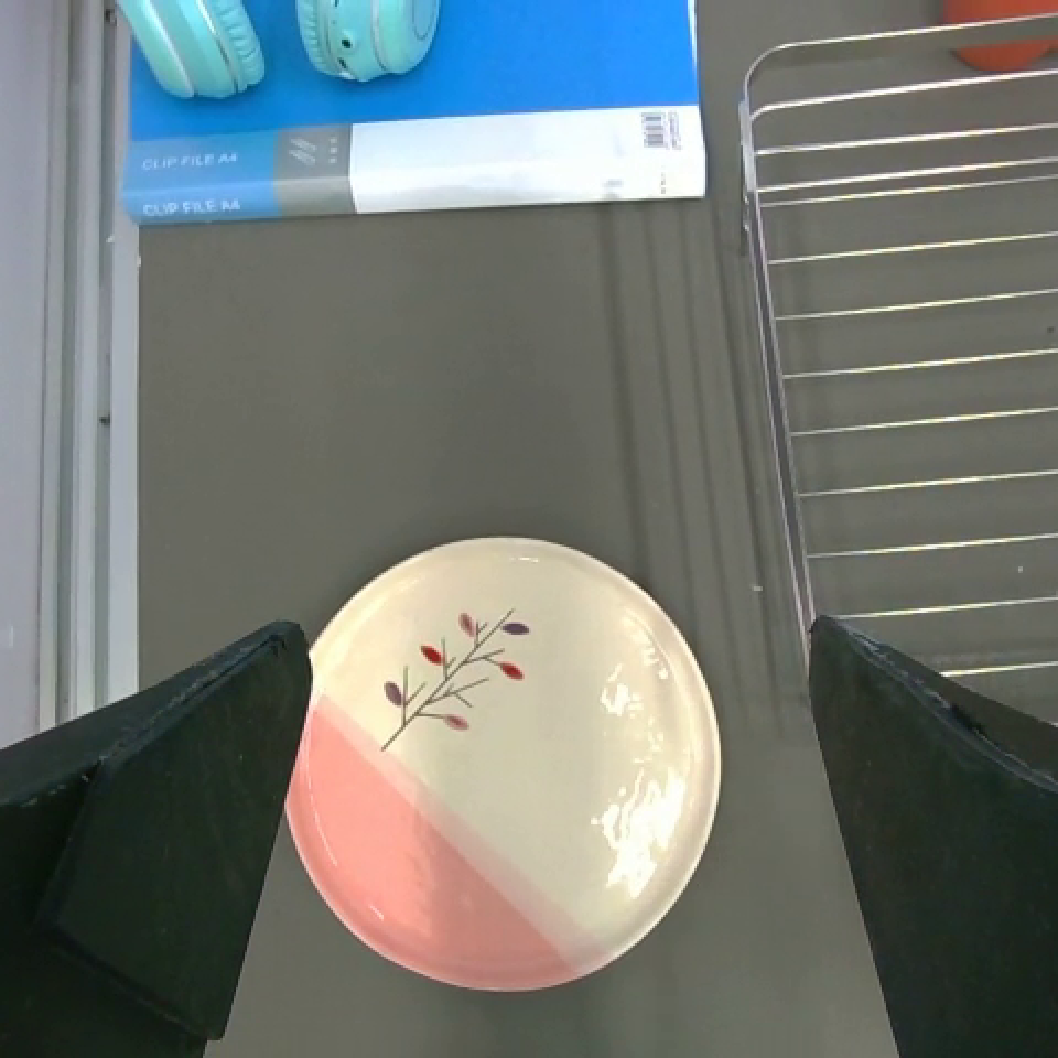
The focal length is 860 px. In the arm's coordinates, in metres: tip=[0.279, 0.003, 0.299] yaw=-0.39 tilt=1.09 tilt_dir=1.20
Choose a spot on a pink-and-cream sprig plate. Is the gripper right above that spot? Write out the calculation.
Pink-and-cream sprig plate: at (505, 761)
Where the gripper would land: (583, 691)
Gap right in the picture ≈ -0.037 m
Gap up in the picture ≈ -0.033 m
Picture right, in the arm's axes = (cos(yaw), sin(yaw)) = (cos(-0.39), sin(-0.39)) = (0.925, -0.380)
Picture up, in the arm's axes = (-sin(yaw), cos(yaw)) = (0.380, 0.925)
Move = gap right · picture right + gap up · picture up = -0.037 · (0.925, -0.380) + (-0.033) · (0.380, 0.925) = (-0.047, -0.016) m
New position = tip + move = (0.279, 0.003) + (-0.047, -0.016) = (0.232, -0.013) m
Length of the move = √((-0.047)² + (-0.016)²) = 0.050 m
Lined up (within 0.02 m)? 0.050 ≥ 0.02, so no
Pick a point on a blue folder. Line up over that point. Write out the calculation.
Blue folder: at (430, 113)
Where the gripper would land: (583, 691)
Gap right in the picture ≈ -0.080 m
Gap up in the picture ≈ 0.307 m
Picture right, in the arm's axes = (cos(yaw), sin(yaw)) = (cos(-0.39), sin(-0.39)) = (0.925, -0.380)
Picture up, in the arm's axes = (-sin(yaw), cos(yaw)) = (0.380, 0.925)
Move = gap right · picture right + gap up · picture up = -0.080 · (0.925, -0.380) + 0.307 · (0.380, 0.925) = (0.043, 0.314) m
New position = tip + move = (0.279, 0.003) + (0.043, 0.314) = (0.322, 0.317) m
Length of the move = √(0.043² + 0.314²) = 0.317 m
Lined up before moving (within 0.02 m)? 0.317 ≥ 0.02, so no
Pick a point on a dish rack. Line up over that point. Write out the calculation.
Dish rack: at (979, 375)
Where the gripper would land: (583, 691)
Gap right in the picture ≈ 0.205 m
Gap up in the picture ≈ 0.159 m
Picture right, in the arm's axes = (cos(yaw), sin(yaw)) = (cos(-0.39), sin(-0.39)) = (0.925, -0.380)
Picture up, in the arm's axes = (-sin(yaw), cos(yaw)) = (0.380, 0.925)
Move = gap right · picture right + gap up · picture up = 0.205 · (0.925, -0.380) + 0.159 · (0.380, 0.925) = (0.250, 0.069) m
New position = tip + move = (0.279, 0.003) + (0.250, 0.069) = (0.529, 0.072) m
Length of the move = √(0.250² + 0.069²) = 0.259 m
Lined up before moving (within 0.02 m)? 0.259 ≥ 0.02, so no
